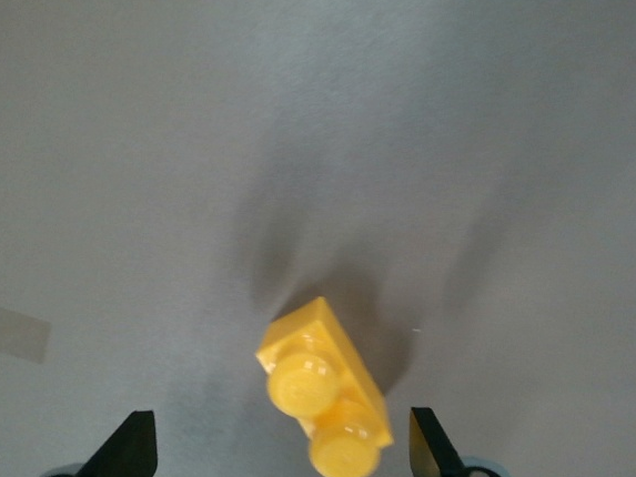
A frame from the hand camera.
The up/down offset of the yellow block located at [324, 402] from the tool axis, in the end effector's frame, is 0.7 cm up.
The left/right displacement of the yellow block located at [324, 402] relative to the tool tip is 1.5 cm right.
